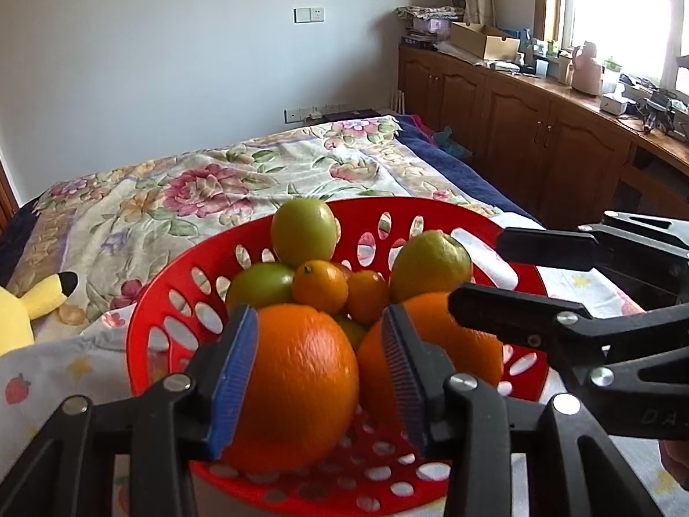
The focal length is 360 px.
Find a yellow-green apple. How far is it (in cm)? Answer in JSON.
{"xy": [432, 265], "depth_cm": 21.7}
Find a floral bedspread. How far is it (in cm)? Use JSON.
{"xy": [209, 181], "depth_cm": 107.2}
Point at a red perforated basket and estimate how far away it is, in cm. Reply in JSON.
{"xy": [156, 303], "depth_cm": 19.7}
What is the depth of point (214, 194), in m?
1.02
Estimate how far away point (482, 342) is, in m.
0.16
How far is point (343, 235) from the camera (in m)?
0.30
